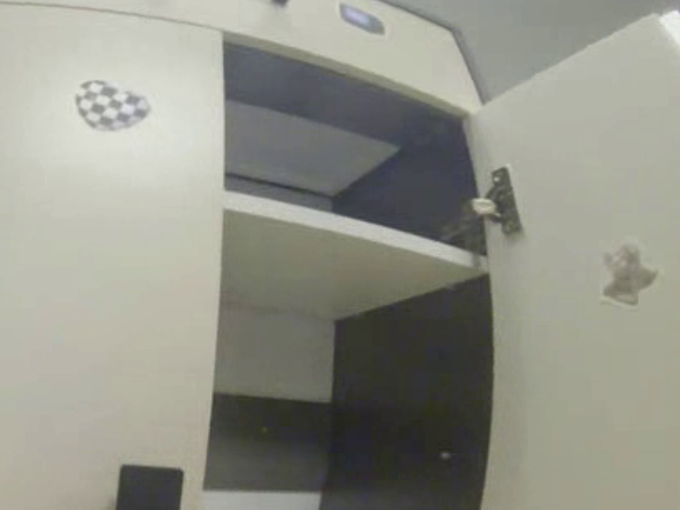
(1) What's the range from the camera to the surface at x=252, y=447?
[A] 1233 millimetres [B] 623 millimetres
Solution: [B]
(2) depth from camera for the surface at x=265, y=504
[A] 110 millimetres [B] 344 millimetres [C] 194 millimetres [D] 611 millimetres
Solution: [D]
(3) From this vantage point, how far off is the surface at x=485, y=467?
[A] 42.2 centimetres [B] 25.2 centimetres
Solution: [A]
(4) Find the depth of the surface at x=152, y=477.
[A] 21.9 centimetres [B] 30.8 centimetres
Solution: [A]
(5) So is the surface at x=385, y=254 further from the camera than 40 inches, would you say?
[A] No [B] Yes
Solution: [A]
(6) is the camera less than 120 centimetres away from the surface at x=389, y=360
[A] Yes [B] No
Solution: [A]
